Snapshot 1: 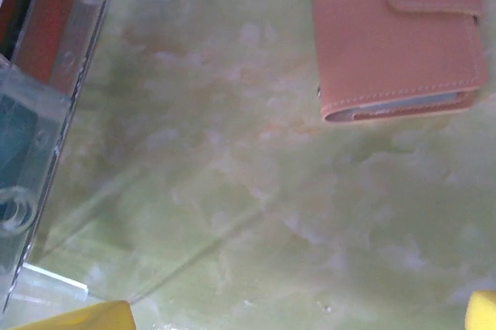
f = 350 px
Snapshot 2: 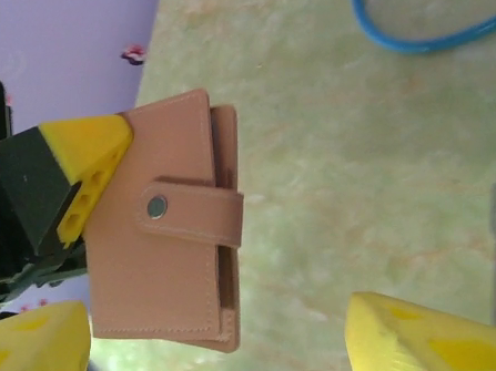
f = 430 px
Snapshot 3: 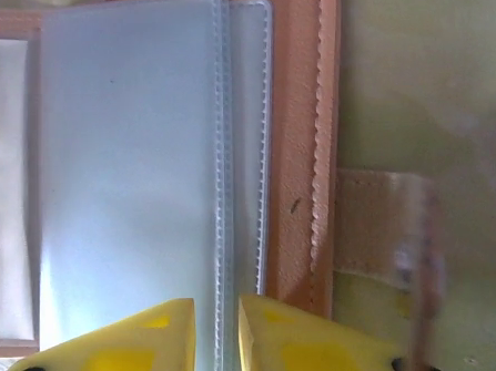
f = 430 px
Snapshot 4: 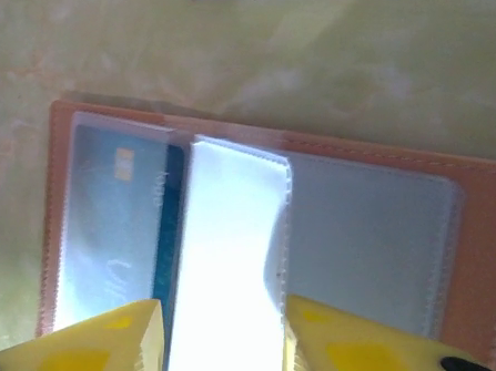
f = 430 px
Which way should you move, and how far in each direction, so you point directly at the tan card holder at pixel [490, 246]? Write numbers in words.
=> Right by six centimetres / up by one centimetre.
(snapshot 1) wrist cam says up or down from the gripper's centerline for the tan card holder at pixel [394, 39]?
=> Up.
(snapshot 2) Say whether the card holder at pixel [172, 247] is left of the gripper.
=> Yep.
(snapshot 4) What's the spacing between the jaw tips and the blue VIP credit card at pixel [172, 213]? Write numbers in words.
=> Five centimetres.
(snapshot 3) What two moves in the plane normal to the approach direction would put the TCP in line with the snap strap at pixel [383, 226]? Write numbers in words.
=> Right by three centimetres / up by two centimetres.
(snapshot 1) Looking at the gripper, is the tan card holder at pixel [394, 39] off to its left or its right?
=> Right.
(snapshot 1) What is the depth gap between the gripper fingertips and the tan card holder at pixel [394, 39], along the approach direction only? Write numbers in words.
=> Eleven centimetres.
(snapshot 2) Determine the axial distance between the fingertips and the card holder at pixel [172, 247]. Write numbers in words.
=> Eight centimetres.
